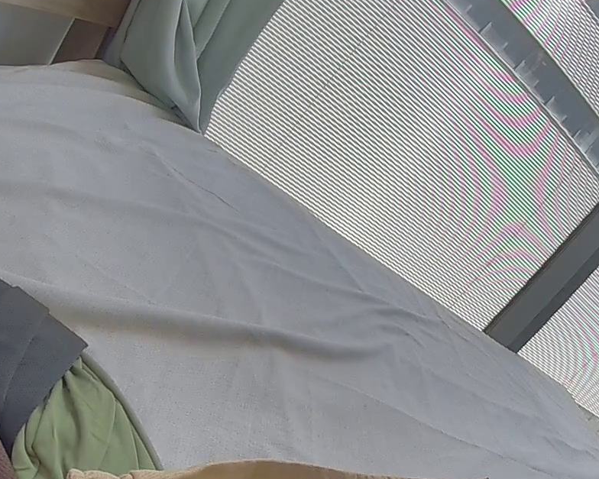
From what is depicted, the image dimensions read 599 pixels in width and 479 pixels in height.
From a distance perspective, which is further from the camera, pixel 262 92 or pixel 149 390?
pixel 262 92

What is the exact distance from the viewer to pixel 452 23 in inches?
41.21

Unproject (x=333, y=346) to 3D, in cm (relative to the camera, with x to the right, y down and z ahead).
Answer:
(4.4, 14.9, 54.9)

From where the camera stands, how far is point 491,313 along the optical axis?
1399 millimetres

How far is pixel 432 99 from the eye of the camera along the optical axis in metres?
1.127

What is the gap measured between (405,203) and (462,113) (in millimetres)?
338

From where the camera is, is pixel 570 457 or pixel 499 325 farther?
pixel 499 325

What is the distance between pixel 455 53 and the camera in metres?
1.078

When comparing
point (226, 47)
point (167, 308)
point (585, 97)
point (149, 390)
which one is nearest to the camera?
point (149, 390)

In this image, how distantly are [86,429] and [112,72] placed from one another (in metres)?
0.932

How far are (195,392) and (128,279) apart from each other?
14.5cm

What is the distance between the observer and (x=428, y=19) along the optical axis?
1.046m

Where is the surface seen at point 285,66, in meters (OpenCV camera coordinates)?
(-0.056, -0.474, 1.093)

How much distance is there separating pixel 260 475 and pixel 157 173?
56.2cm

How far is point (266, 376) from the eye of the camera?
41.9 cm

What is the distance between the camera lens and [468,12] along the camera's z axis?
1036 mm

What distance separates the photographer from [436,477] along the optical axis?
16.09 inches

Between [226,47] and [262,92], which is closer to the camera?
[226,47]

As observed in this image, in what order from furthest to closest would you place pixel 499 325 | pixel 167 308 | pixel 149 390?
pixel 499 325, pixel 167 308, pixel 149 390

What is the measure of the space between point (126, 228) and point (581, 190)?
144.5 centimetres

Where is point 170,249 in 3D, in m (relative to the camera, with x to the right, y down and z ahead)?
(-0.165, 0.010, 0.521)

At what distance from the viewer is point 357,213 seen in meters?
1.250

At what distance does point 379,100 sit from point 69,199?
2.945ft
